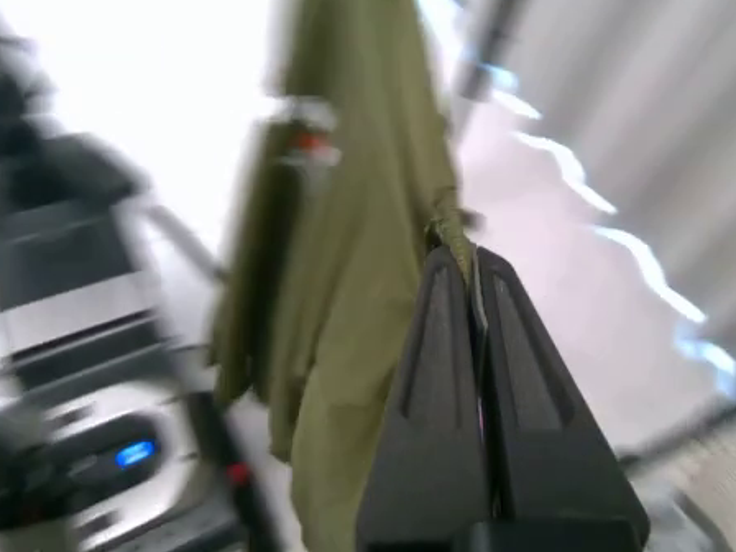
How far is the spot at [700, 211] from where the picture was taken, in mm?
approximately 1300 millimetres
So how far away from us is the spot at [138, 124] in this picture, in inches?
approximately 55.6 inches
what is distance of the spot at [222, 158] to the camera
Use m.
approximately 1.409 metres
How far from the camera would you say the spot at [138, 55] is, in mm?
approximately 1528 millimetres
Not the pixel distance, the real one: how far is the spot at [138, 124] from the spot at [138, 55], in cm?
approximately 25.6 centimetres
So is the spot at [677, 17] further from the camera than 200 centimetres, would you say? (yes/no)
no
